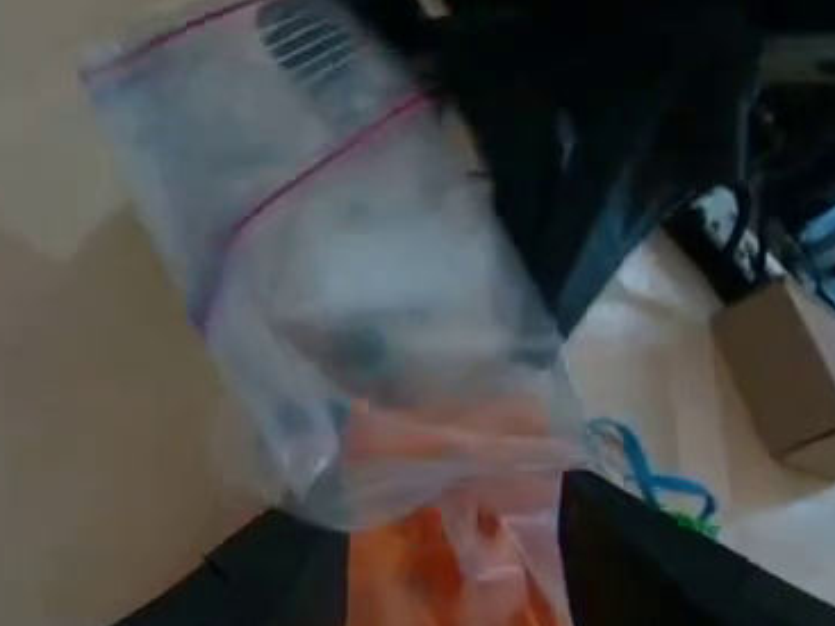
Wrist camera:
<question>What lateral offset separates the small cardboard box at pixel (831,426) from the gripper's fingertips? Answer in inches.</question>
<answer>Right 9.8 in.</answer>
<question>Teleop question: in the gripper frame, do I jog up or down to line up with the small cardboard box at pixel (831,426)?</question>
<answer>Down.</answer>
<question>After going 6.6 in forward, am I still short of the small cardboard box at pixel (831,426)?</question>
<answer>Yes.</answer>
